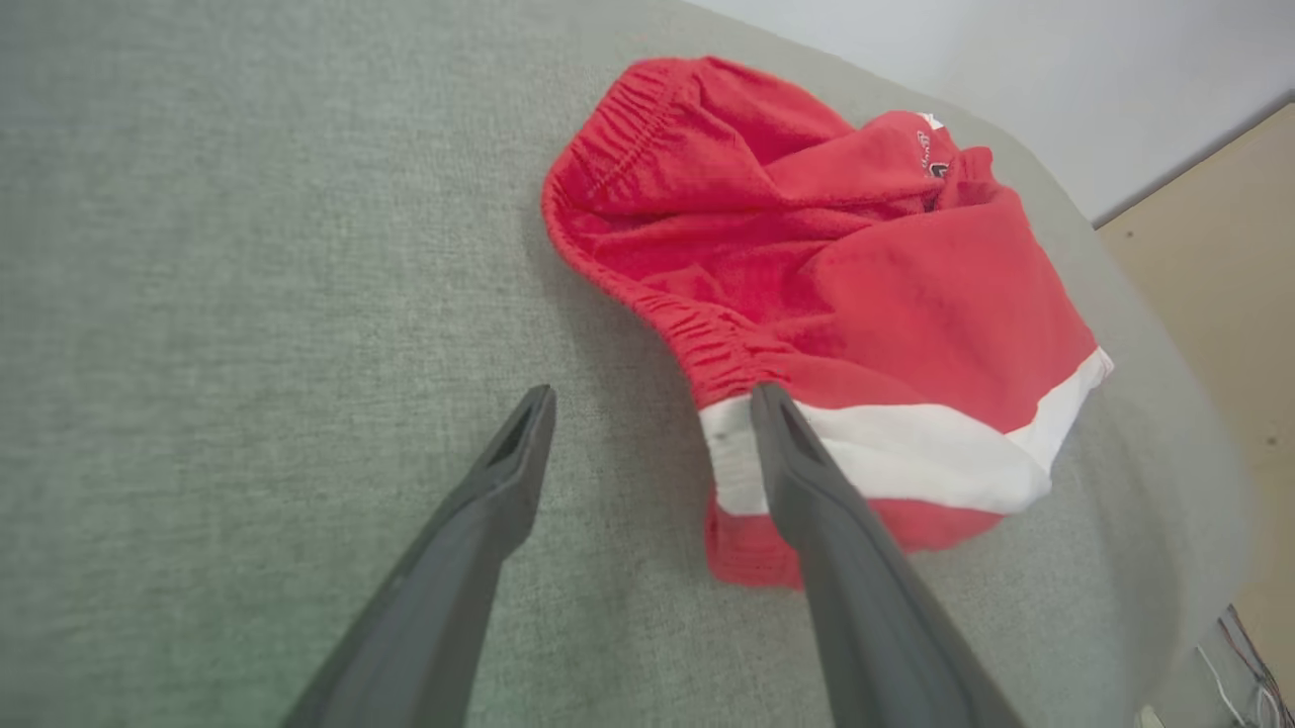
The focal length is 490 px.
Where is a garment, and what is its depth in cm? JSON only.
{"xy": [815, 246], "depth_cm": 17.7}
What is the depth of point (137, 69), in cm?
12.4
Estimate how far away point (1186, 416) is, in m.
0.379
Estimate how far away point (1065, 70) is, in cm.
65.5
